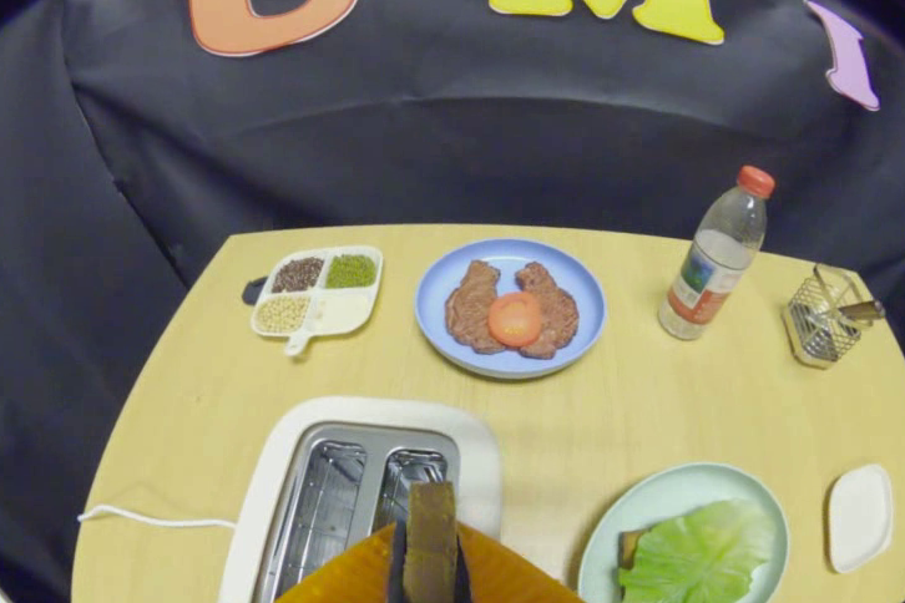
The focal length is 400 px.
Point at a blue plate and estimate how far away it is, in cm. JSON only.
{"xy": [507, 254], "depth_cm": 47.8}
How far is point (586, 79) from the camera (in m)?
0.423
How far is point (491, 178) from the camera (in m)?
0.604
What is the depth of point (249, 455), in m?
0.363
